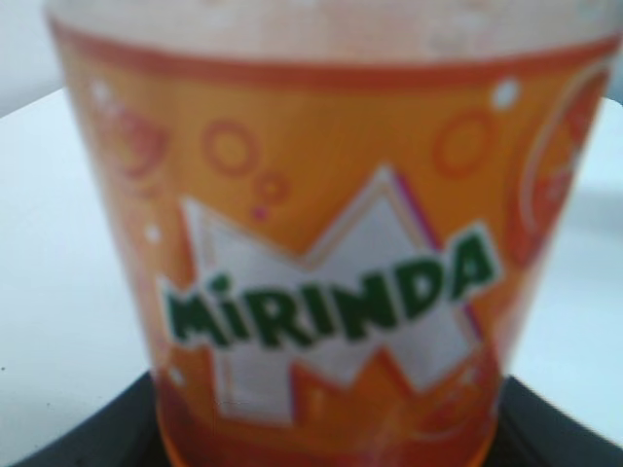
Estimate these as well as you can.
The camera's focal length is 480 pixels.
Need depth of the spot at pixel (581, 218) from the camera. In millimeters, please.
312 mm

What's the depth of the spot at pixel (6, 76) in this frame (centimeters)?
41.3 cm

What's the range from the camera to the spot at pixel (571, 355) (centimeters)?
22.7 cm

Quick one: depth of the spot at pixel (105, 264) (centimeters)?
27.9 cm

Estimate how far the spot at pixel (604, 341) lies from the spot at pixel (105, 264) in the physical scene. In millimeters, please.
266 mm

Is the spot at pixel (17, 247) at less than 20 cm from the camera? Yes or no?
No

